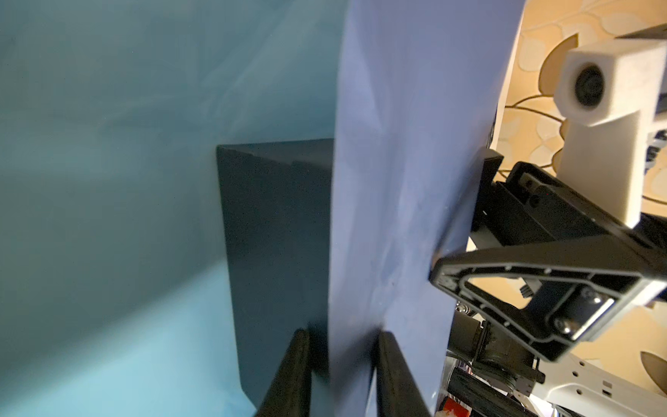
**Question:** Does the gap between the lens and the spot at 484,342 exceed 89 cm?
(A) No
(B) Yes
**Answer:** A

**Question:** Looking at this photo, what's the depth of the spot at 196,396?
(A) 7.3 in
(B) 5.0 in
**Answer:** B

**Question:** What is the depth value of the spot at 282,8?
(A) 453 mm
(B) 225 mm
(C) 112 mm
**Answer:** C

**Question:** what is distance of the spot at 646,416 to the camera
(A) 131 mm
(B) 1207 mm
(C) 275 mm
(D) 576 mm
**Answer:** C

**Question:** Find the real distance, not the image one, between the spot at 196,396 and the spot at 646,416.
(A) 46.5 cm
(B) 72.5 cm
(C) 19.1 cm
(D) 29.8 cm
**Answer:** A

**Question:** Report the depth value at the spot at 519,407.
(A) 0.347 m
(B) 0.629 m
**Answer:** B

